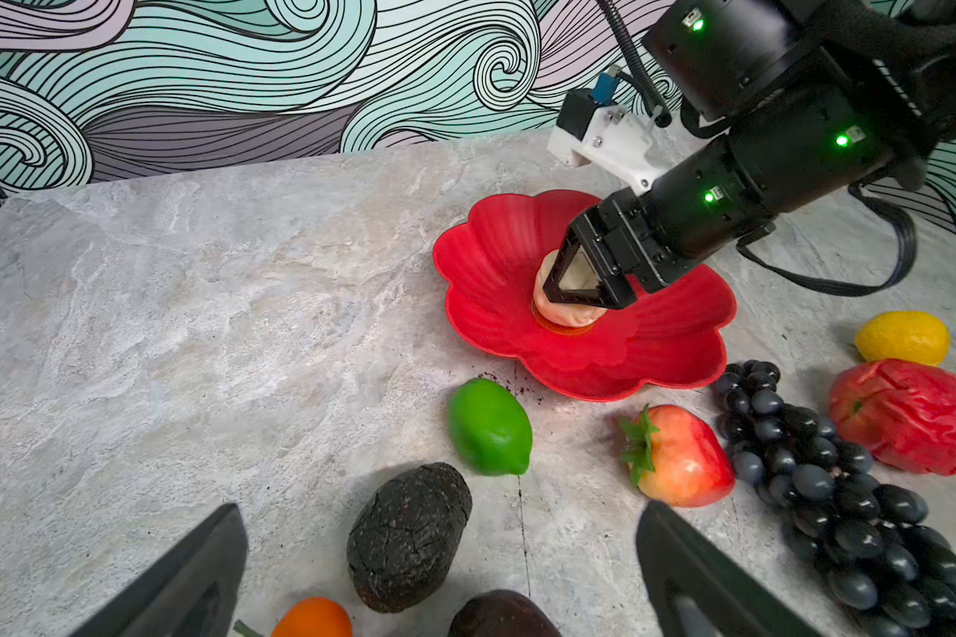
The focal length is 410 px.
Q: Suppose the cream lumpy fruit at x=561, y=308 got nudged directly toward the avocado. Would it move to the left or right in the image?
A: left
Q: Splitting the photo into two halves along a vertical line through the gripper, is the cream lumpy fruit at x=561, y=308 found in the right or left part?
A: right
